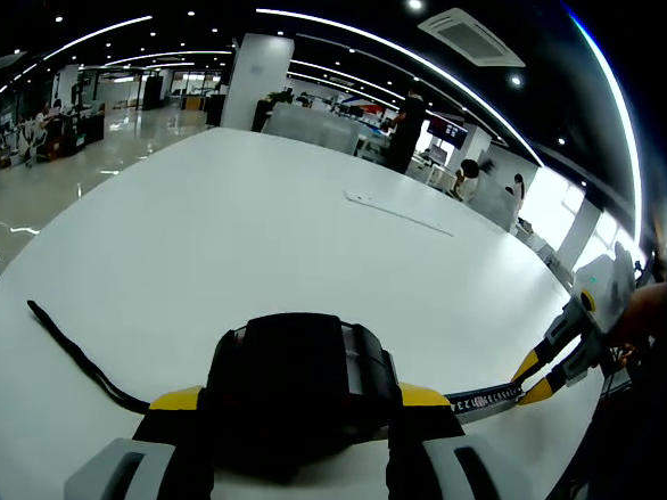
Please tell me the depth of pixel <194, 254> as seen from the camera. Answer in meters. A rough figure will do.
0.21 m.
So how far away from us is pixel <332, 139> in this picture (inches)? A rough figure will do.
It's about 46 in away.
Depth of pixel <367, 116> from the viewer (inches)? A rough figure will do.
It's about 212 in away.
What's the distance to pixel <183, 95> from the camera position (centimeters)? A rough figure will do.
The camera is 420 cm from pixel <183, 95>.
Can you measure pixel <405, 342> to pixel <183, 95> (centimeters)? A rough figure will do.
It comes to 674 cm.
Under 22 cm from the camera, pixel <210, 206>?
no
